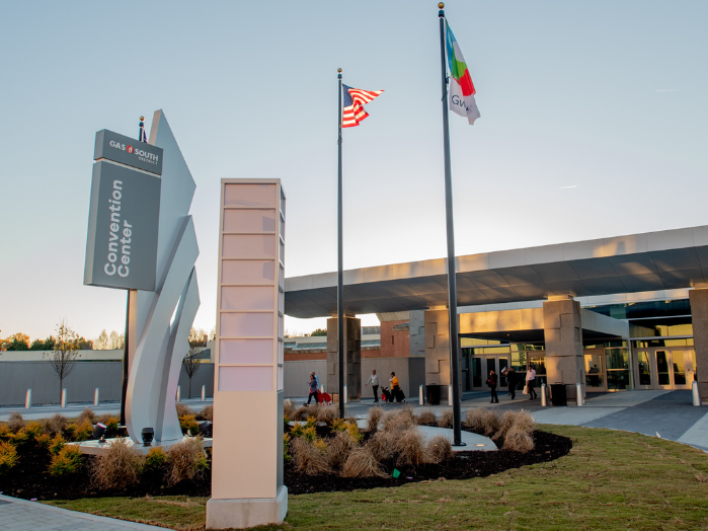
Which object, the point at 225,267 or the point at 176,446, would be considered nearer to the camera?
the point at 225,267

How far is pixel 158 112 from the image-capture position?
13.0m

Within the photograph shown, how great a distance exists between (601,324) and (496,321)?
21.7 ft

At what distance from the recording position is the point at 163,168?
40.9 feet

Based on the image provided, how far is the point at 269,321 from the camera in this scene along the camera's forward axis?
22.1 feet

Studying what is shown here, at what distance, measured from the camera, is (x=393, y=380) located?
27.5 meters

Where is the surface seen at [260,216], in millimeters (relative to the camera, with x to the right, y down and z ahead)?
(-1082, -577, 6990)

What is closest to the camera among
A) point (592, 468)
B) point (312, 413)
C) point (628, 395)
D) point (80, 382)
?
point (592, 468)

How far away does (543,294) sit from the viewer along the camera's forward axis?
23658mm

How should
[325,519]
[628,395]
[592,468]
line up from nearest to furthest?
1. [325,519]
2. [592,468]
3. [628,395]

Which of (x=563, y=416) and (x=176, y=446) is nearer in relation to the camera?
(x=176, y=446)

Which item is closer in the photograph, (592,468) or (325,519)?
(325,519)

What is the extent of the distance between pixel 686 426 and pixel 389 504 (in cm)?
1081

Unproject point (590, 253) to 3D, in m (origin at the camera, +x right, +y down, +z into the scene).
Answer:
(7.43, -0.36, 17.74)

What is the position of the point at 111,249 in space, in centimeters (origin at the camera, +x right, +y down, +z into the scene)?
(-452, -29, 1138)

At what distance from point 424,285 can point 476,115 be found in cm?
1095

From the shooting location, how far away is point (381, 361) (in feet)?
119

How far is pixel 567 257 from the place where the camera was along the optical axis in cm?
1813

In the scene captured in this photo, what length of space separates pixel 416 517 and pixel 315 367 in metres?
32.4

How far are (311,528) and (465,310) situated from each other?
3481 centimetres

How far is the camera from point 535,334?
104 feet

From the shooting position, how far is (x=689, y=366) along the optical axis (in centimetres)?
3137

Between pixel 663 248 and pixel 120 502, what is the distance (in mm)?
15307
